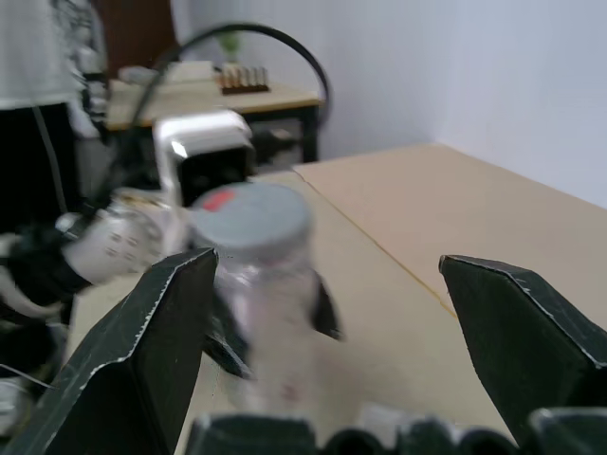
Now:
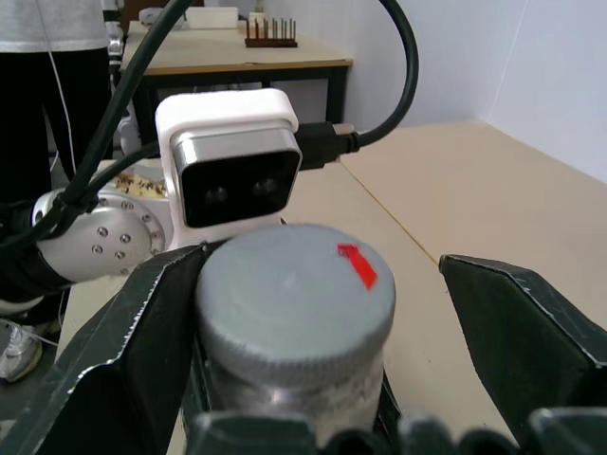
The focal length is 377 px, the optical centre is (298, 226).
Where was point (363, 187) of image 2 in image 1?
[333, 205]
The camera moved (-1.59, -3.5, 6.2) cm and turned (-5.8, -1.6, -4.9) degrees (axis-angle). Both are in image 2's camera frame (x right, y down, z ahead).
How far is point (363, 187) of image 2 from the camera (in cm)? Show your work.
Match in image 1: (333, 205)
Lens distortion: small
Corrected for the turn = (333, 205) rotated by (5.8, 1.6, 4.9) degrees = (347, 170)
Disparity in y = 170 - 187 = -17 px
Pixels from centre = 170 - 226 = -56 px
Depth = (focal length · move down - pixels from centre · move ahead) / disparity = (377 · (-3.5) - (-56) · 6.2) / (-17) = (-1319.5 - (-347.2)) / (-17) = -972.3 / (-17) = 57.2 cm
